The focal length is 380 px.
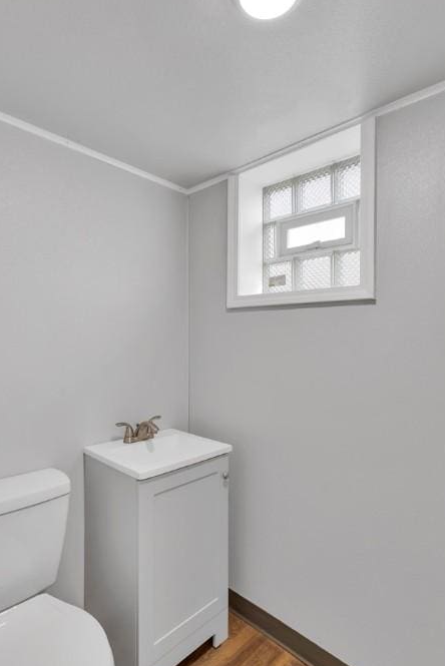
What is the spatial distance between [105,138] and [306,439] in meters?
1.56

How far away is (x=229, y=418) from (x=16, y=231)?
1.27 meters

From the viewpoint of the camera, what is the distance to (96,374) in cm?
174

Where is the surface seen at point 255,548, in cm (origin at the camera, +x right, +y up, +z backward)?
(16, -104, -181)

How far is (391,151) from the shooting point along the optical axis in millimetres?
1407

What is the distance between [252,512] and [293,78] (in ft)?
5.92

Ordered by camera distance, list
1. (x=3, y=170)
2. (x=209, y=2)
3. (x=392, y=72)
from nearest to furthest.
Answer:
1. (x=209, y=2)
2. (x=392, y=72)
3. (x=3, y=170)

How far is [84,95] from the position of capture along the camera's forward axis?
1369mm

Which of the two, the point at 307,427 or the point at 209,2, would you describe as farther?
the point at 307,427

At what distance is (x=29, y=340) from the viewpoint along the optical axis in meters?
1.53

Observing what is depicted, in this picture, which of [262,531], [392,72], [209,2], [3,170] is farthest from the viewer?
[262,531]

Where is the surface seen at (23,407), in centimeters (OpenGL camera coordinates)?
(-79, -30, -150)

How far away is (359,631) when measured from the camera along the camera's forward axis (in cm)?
144

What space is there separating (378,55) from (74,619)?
2021 millimetres

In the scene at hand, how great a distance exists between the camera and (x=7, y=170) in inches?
58.7

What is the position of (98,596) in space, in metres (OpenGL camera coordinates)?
(-0.52, -1.12, -1.58)

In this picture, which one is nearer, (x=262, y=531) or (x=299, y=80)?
(x=299, y=80)

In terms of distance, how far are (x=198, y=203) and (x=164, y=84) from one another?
84cm

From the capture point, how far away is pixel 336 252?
5.76ft

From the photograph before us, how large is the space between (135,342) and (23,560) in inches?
39.3

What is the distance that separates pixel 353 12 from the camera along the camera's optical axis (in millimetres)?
1024

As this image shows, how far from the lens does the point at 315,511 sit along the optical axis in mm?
1591
